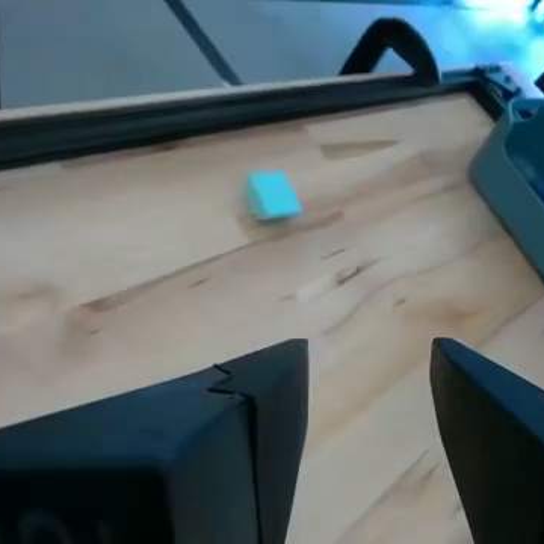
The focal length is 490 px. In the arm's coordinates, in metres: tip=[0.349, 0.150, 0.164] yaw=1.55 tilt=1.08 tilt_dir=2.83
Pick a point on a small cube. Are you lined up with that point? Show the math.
Small cube: pixel (271, 201)
Where the gripper would land if lowered straight down: (179, 511)
Error right in the picture ≈ 0.022 m
Error up in the picture ≈ 0.193 m
Picture right, in the arm's axes = (cos(yaw), sin(yaw)) = (cos(1.55), sin(1.55)) = (0.021, 1.000)
Picture up, in the arm's axes = (-sin(yaw), cos(yaw)) = (-1.000, 0.021)
Move = error right × picture right + error up × picture up = 0.022 × (0.021, 1.000) + 0.193 × (-1.000, 0.021) = (-0.193, 0.026) m
Goal = tip + move = (0.349, 0.150) + (-0.193, 0.026) = (0.156, 0.176) m
Distance to move = √((-0.193)² + 0.026²) = 0.195 m
Lined up (within 0.02 m)? 0.195 ≥ 0.02, so no
